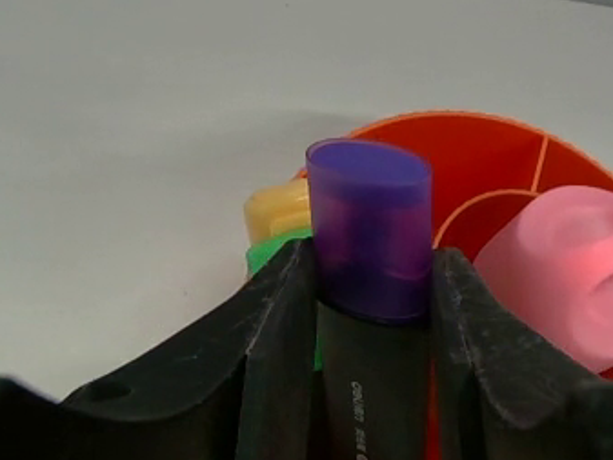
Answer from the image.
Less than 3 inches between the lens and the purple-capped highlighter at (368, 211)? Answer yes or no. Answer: No
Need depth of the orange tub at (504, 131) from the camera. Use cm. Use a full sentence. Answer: In camera coordinates, the orange tub at (504, 131) has a depth of 23.6 centimetres.
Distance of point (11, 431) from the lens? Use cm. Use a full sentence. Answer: From where the picture was taken, point (11, 431) is about 4.4 centimetres away.
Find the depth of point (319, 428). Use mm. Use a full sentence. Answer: In this image, the depth of point (319, 428) is roughly 172 millimetres.
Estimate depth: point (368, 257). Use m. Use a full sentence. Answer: The distance from the camera to point (368, 257) is 0.134 metres.
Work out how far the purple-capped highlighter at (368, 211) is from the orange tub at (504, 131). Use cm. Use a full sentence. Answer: Going straight from the purple-capped highlighter at (368, 211) to the orange tub at (504, 131) covers 12.4 centimetres.
